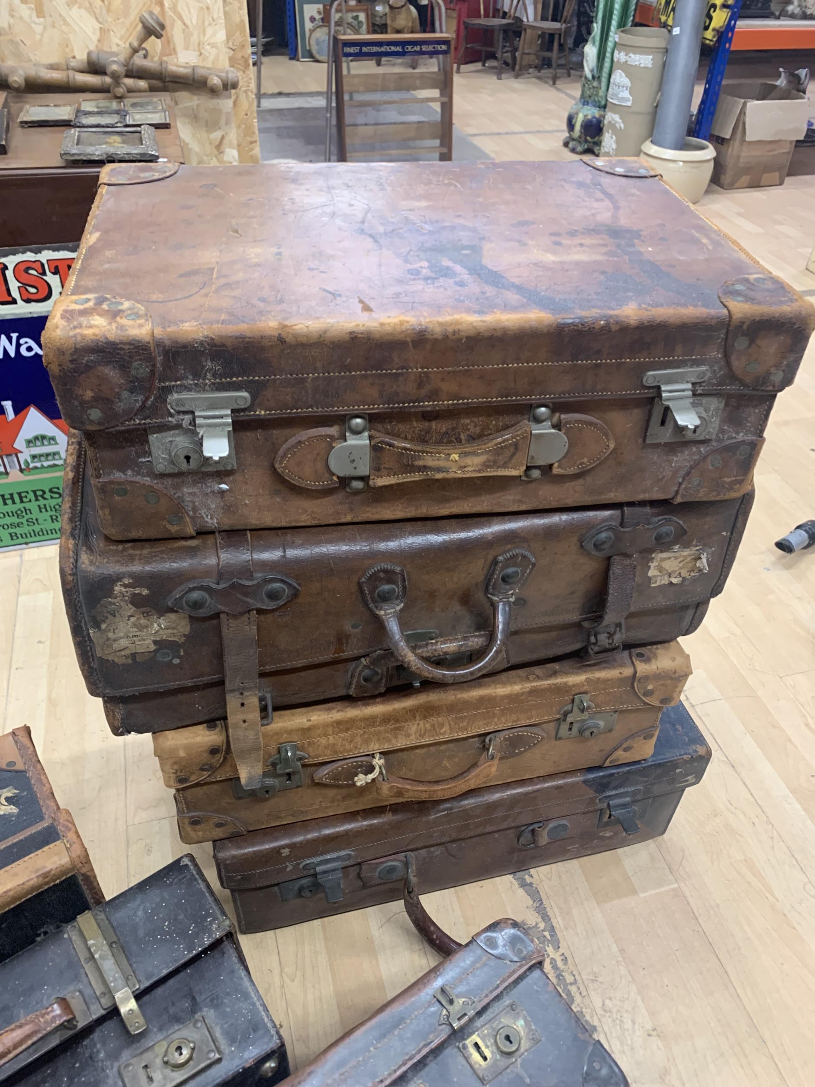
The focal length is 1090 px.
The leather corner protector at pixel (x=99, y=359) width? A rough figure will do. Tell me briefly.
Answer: Looks like 10 cm.
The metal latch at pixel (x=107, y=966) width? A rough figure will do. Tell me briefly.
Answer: Looks like 4 cm.
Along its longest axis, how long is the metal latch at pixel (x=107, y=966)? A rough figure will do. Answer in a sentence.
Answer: That's around 13 cm.
